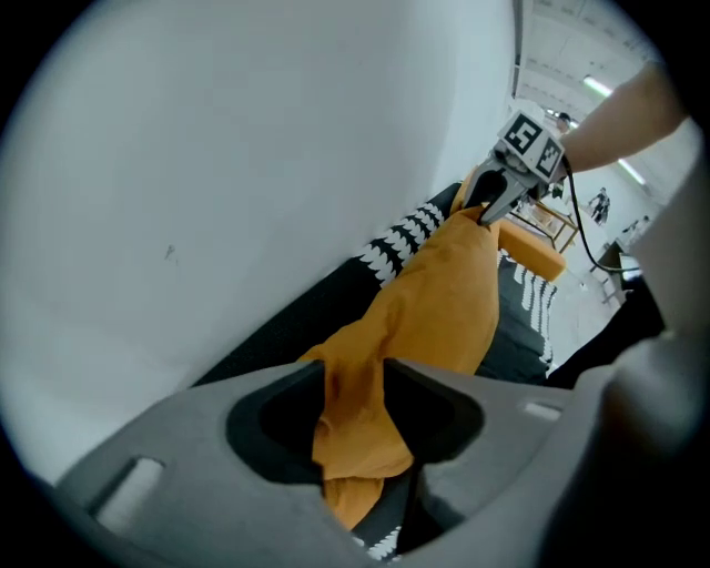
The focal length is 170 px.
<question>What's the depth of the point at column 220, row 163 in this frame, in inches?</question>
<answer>3.4</answer>
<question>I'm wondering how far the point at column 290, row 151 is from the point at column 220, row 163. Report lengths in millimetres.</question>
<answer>63</answer>
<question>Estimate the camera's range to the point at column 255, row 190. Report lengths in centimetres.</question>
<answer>12.1</answer>
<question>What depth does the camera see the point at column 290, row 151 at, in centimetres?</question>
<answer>12.3</answer>
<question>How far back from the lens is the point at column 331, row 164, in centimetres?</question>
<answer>16.5</answer>
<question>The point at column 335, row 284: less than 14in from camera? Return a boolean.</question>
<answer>True</answer>
